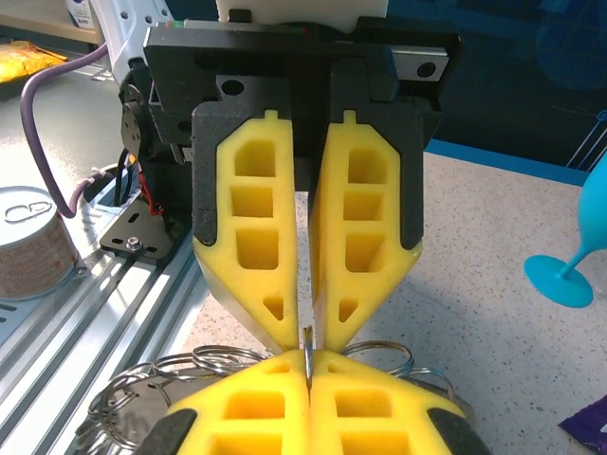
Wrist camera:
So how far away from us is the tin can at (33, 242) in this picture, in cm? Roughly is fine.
Roughly 28 cm.
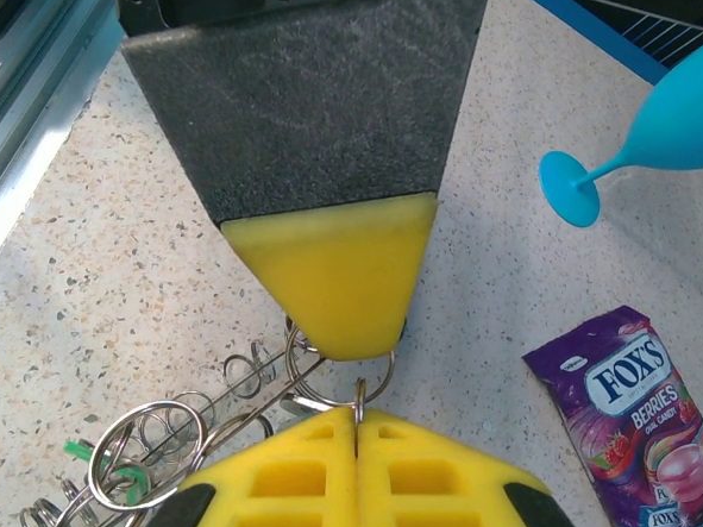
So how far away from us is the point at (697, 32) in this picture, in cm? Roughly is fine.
Roughly 58 cm.
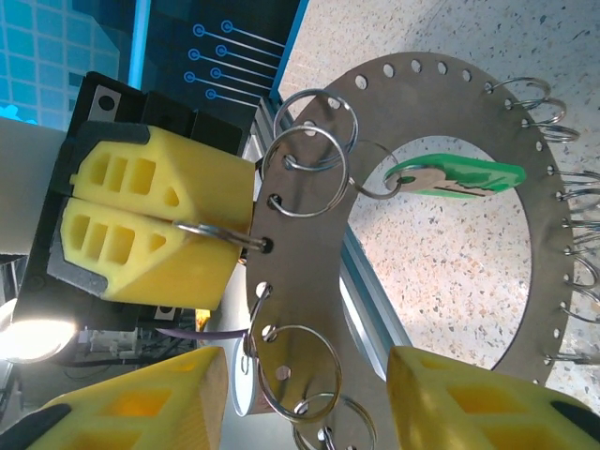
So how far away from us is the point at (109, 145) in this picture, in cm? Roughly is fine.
Roughly 11 cm.
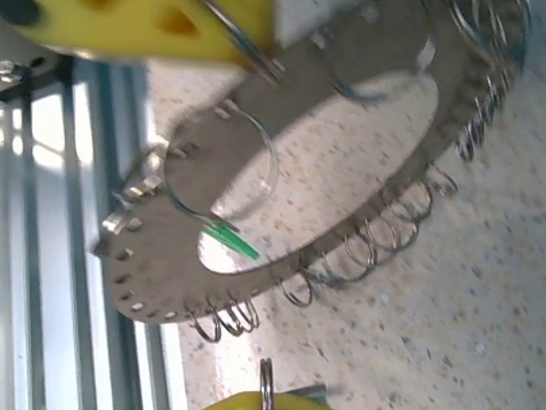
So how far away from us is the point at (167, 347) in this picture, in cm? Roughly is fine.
Roughly 25 cm.
